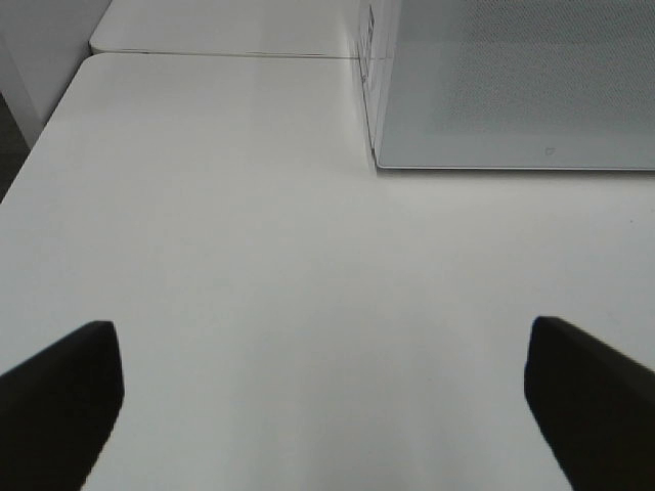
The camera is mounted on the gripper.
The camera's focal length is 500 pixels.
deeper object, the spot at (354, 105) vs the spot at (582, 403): The spot at (354, 105)
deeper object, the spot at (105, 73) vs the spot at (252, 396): The spot at (105, 73)
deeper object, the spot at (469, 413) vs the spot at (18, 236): The spot at (18, 236)
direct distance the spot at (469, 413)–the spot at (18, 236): 38.6 centimeters
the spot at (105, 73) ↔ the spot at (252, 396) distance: 45.3 centimeters
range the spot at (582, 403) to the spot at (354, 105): 49.8 centimeters
